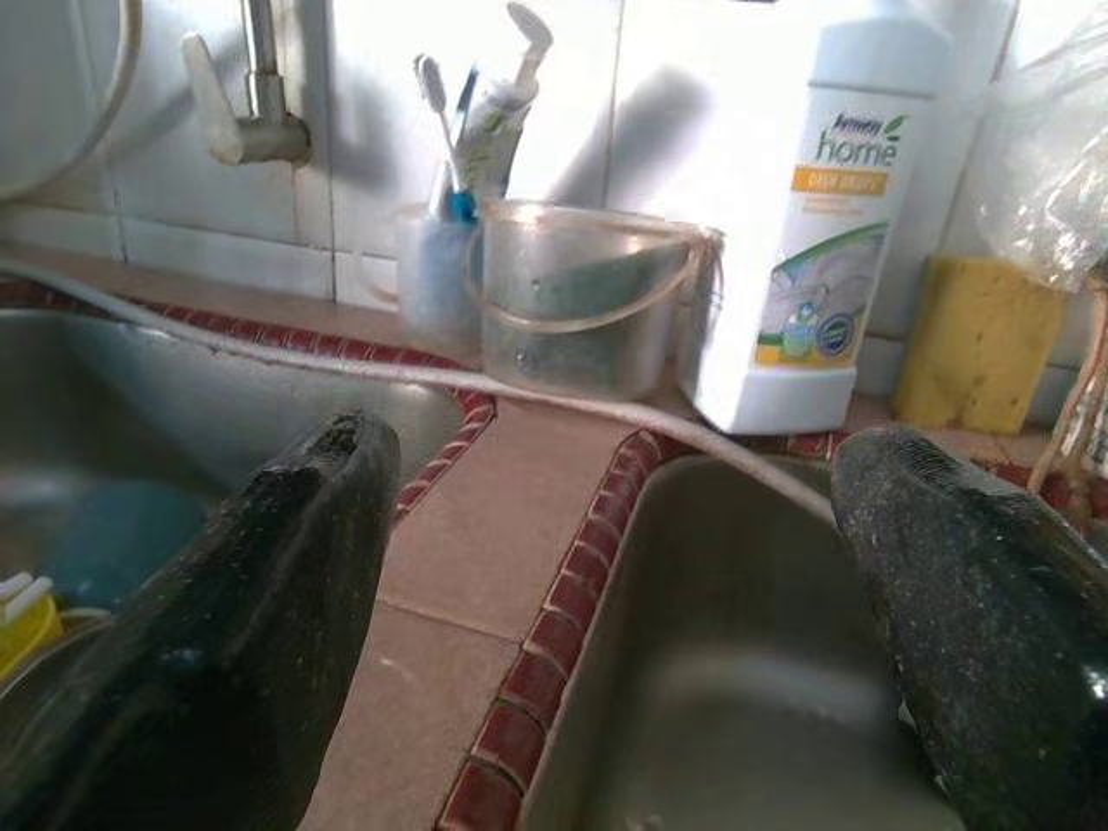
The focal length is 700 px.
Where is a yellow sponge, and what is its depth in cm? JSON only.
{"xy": [987, 321], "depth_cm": 35.5}
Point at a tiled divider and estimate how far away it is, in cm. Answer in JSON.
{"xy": [18, 293], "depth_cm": 47.2}
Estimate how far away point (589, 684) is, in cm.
22.8
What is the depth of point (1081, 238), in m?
0.301
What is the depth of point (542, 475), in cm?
29.9
